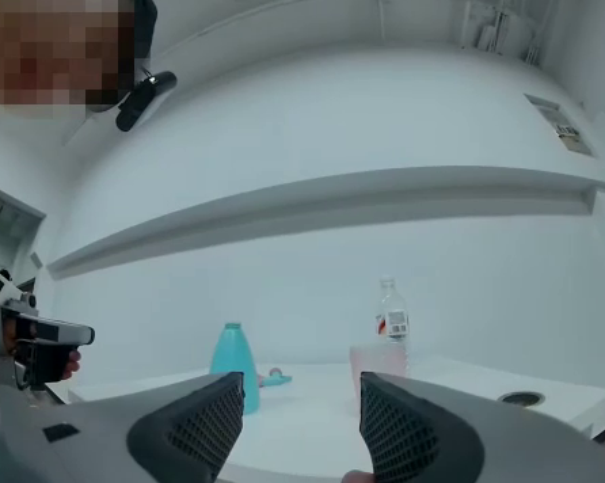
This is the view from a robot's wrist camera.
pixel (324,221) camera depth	36.9 inches
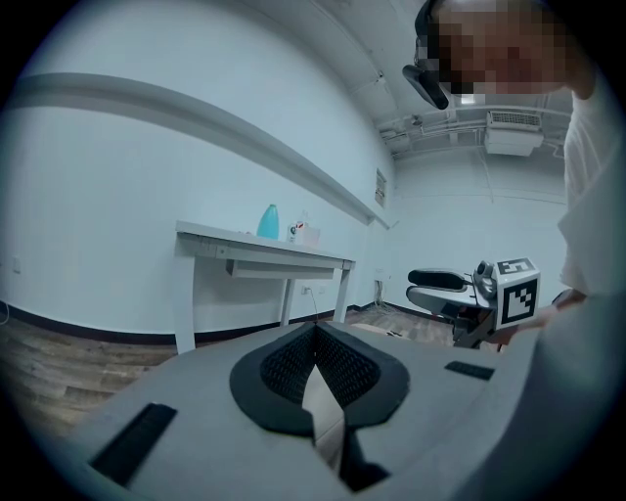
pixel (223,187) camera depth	32.6 inches
